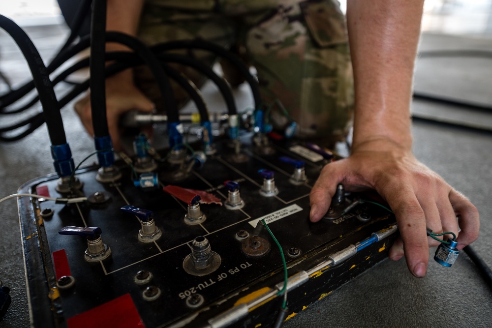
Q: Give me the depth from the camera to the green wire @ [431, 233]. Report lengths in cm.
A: 41 cm.
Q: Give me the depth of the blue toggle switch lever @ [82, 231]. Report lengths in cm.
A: 40 cm.
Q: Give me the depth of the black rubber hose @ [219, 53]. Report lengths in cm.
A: 68 cm.
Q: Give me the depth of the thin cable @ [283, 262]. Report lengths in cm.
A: 39 cm.
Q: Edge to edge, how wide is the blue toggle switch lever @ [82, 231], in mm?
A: 8 mm.
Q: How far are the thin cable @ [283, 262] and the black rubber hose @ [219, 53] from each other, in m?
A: 0.40 m.
